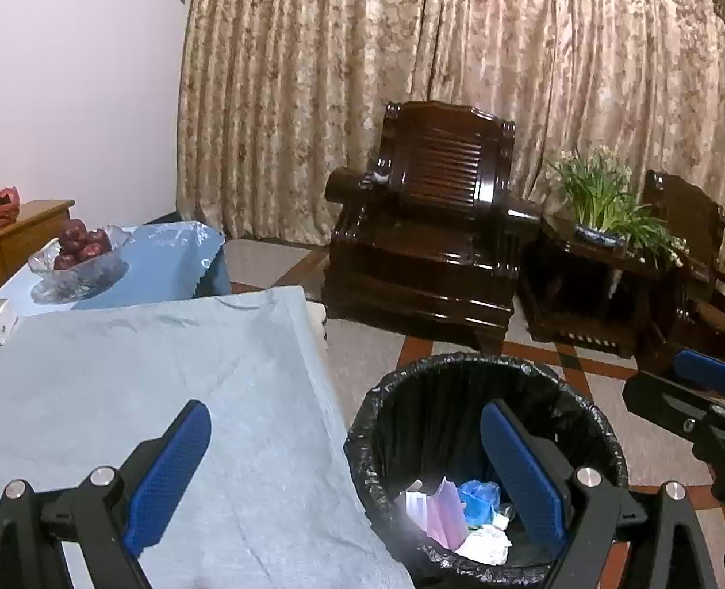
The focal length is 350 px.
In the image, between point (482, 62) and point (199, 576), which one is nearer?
point (199, 576)

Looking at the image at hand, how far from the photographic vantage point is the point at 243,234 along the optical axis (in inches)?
95.51

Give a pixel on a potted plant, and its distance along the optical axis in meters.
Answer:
(609,203), 1.334 meters

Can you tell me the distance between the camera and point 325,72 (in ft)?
6.204

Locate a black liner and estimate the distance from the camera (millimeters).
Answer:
(482,370), 480 millimeters

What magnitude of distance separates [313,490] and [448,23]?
2192 millimetres

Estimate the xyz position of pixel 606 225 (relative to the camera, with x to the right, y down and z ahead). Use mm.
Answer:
(1151, -336, 1360)

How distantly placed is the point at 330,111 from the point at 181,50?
1.339m

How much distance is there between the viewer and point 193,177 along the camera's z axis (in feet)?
7.672

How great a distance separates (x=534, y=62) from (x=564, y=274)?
125.5cm

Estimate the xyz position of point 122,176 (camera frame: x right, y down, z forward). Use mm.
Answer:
(-1533, -786, 1806)

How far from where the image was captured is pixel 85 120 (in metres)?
1.371

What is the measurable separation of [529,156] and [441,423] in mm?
1813

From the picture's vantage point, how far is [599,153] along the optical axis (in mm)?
1333

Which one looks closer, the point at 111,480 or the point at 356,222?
the point at 111,480

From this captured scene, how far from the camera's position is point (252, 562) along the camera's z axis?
0.229 metres

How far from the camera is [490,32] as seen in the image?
1527 mm

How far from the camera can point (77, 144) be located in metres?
1.372

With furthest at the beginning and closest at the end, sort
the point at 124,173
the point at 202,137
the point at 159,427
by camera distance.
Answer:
1. the point at 202,137
2. the point at 124,173
3. the point at 159,427

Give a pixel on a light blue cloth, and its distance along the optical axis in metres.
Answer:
(114, 393), 0.374 metres
